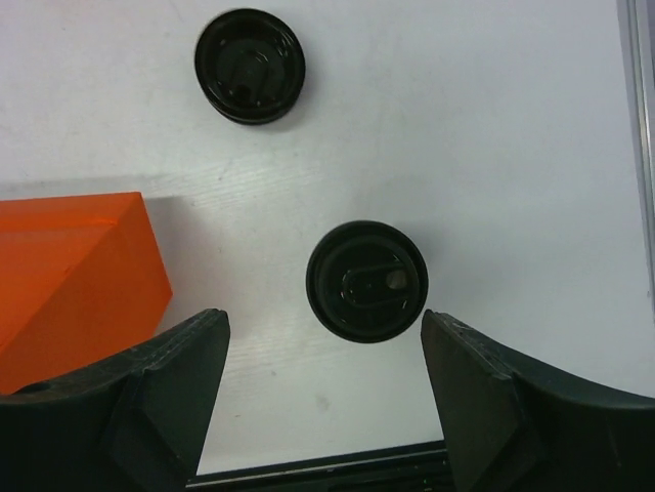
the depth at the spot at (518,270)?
around 15 in
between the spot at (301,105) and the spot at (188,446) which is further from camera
the spot at (301,105)
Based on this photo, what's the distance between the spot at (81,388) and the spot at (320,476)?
around 16 in
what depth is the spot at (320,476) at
around 16 in
